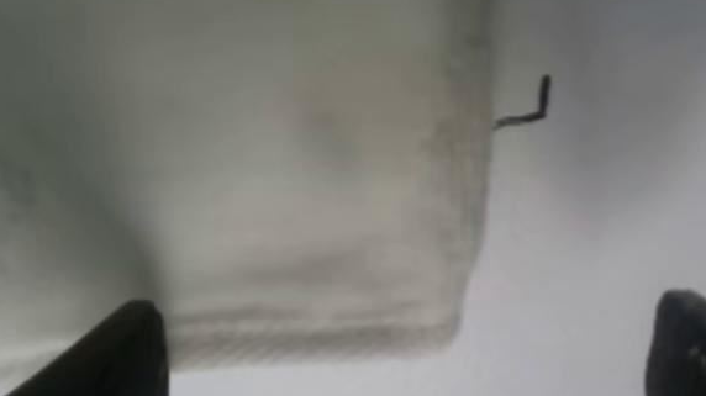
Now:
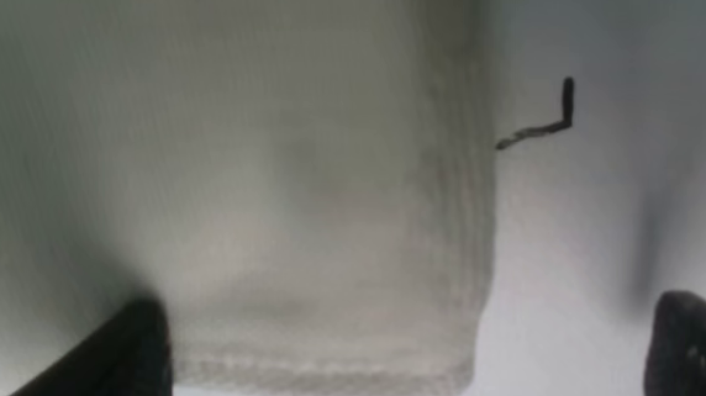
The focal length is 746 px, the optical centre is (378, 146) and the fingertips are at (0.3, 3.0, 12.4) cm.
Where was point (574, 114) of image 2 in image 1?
[549, 106]
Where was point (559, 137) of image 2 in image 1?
[534, 126]
